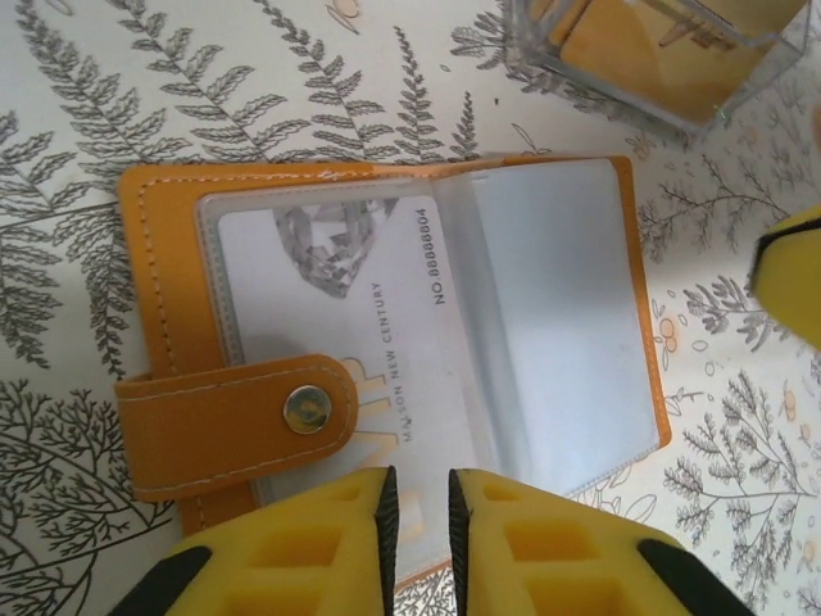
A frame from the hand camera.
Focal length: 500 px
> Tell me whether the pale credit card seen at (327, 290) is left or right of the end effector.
Left.
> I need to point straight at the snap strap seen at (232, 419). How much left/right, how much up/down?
Left by 3.6 centimetres; up by 1.3 centimetres.
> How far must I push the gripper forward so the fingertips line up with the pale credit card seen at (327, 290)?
Approx. 3.5 centimetres.
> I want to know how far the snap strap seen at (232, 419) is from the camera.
Approx. 9.3 centimetres.
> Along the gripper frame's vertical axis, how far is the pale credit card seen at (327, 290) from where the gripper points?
Up by 2.6 centimetres.
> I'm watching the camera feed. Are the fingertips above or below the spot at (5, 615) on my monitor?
Above.
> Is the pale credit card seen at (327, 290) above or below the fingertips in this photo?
Above.
